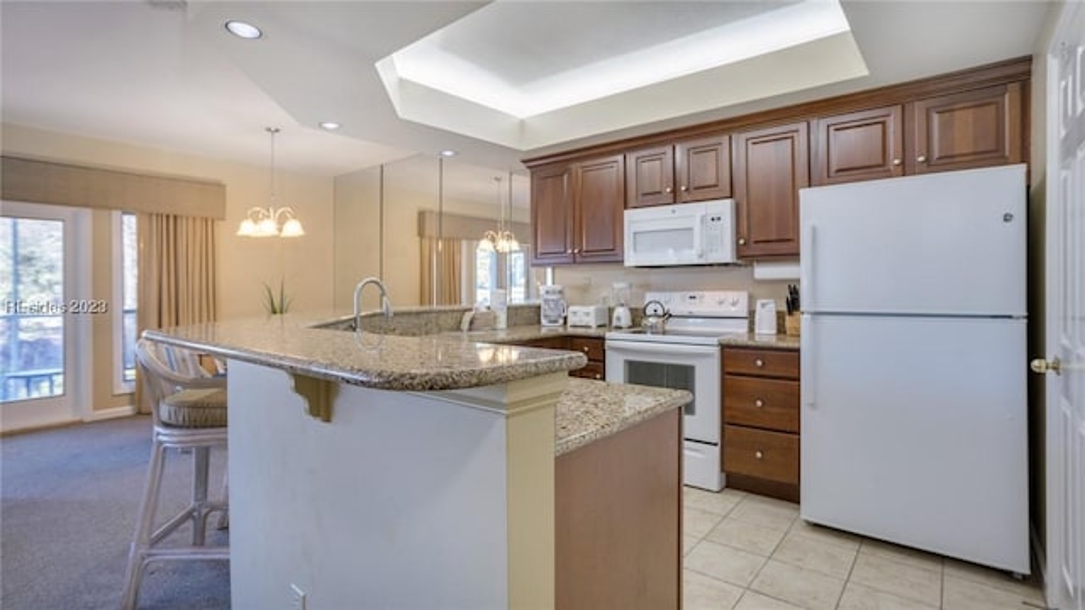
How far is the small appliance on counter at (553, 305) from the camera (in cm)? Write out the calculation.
Edges: (553, 284), (553, 327)
Real size ≈ 32.4 cm
Size in pixels = 327 - 284 = 43 px
Focal length ≈ 540 px
Distance = focal length * real size / size in pixels = 540 * 32.4 / 43 = 406.9 cm
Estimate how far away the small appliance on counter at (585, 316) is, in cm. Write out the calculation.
Edges: (566, 316), (608, 316)
Real size ≈ 31.0 cm
Size in pixels = 608 - 566 = 42 px
Distance = focal length * real size / size in pixels = 540 * 31.0 / 42 = 398.6 cm
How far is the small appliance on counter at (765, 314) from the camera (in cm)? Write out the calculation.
Edges: (765, 298), (765, 335)
Real size ≈ 22.3 cm
Size in pixels = 335 - 298 = 37 px
Distance = focal length * real size / size in pixels = 540 * 22.3 / 37 = 325.5 cm
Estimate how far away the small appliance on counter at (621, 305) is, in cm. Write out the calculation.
Edges: (622, 281), (621, 328)
Real size ≈ 35.3 cm
Size in pixels = sqrt((622 - 621)^2 + (328 - 281)^2) = 47 px
Distance = focal length * real size / size in pixels = 540 * 35.3 / 47 = 405.6 cm
